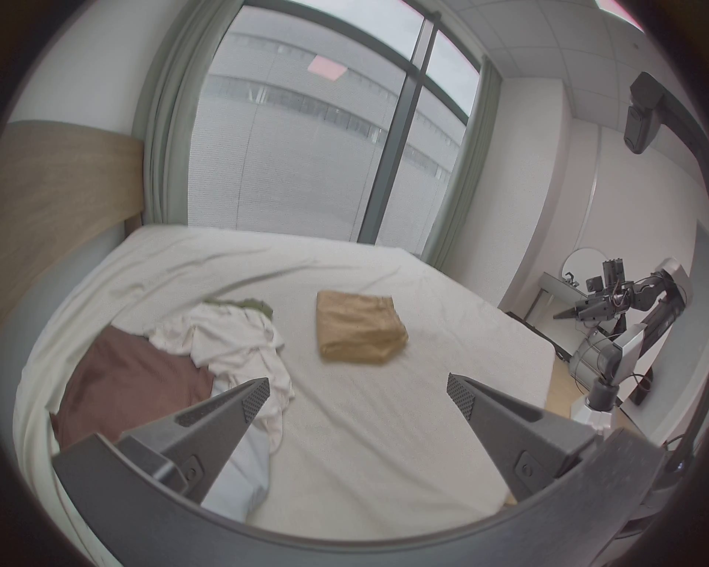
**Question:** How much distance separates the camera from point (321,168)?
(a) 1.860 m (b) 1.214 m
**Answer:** (b)

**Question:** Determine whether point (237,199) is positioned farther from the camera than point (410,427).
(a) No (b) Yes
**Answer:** (b)

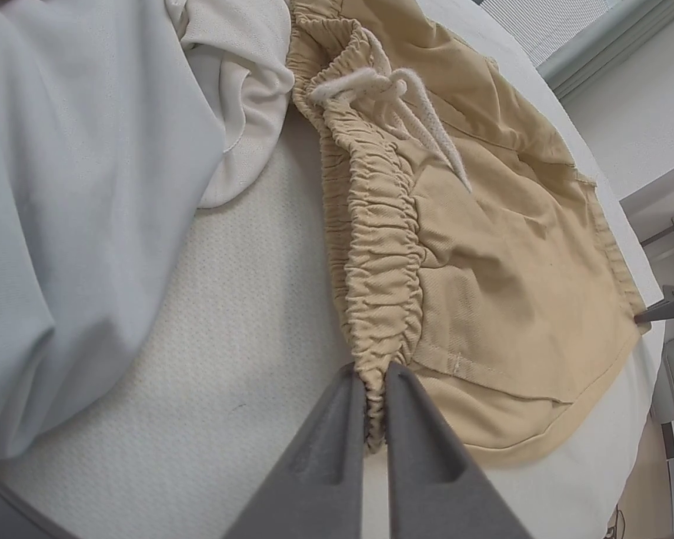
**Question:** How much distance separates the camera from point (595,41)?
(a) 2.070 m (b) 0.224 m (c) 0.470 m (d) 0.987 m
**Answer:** (d)

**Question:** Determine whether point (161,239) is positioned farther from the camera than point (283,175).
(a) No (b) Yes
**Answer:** (a)

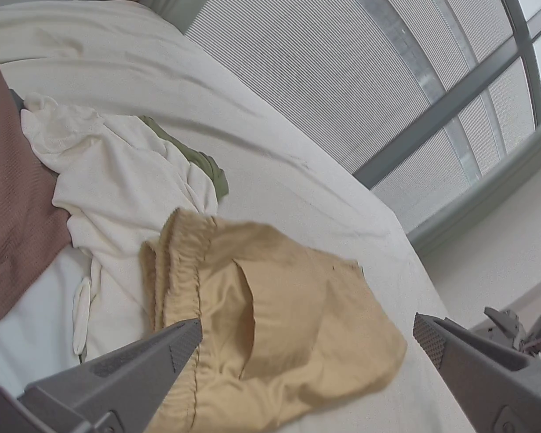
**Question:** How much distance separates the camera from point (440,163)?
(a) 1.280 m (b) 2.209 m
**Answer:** (a)

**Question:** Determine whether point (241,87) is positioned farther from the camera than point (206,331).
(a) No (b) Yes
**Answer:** (b)

